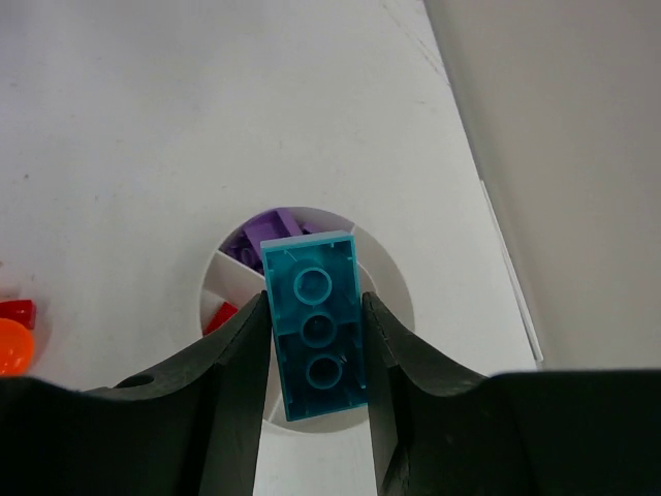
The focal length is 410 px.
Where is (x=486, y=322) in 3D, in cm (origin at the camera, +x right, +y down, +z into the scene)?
(16.8, 7.8, 44.4)

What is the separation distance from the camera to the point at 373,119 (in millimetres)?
489

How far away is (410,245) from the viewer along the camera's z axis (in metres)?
0.44

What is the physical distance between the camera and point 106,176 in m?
0.33

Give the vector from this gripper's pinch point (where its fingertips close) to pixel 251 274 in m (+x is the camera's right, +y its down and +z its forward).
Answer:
(-0.045, -0.005, 0.106)

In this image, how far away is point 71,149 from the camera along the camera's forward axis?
32.3cm

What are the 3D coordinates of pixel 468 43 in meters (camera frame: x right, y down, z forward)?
(0.199, -0.303, 0.593)

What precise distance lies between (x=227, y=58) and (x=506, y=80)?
0.35 metres

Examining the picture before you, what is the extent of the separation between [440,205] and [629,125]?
198mm

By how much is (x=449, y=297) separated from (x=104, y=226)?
33.1 centimetres

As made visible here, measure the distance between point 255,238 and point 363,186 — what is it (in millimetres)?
206

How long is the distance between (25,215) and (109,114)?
11.2 centimetres

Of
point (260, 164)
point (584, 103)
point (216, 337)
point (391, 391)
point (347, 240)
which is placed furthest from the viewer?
point (584, 103)

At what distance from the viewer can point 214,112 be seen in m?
0.39

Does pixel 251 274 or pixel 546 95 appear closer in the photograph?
pixel 251 274

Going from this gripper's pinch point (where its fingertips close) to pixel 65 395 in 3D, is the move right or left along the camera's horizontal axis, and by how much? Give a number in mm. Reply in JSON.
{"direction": "left", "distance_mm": 21}

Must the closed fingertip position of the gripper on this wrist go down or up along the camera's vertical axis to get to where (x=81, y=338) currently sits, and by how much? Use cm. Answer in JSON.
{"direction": "down", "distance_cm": 4.1}

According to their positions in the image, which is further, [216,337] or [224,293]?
[224,293]

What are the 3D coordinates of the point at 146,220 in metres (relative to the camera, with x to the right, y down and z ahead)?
(-0.150, -0.025, 0.327)

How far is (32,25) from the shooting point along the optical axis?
1.141 ft

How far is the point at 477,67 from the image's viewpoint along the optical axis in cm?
57.8

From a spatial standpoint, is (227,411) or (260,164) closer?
(227,411)

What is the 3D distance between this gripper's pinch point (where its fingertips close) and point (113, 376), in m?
0.20

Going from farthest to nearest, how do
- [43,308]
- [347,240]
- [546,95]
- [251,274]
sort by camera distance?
[546,95] → [43,308] → [251,274] → [347,240]

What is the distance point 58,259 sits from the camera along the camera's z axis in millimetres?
289

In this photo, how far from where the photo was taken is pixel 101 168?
327mm

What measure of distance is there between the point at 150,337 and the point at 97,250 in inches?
3.02
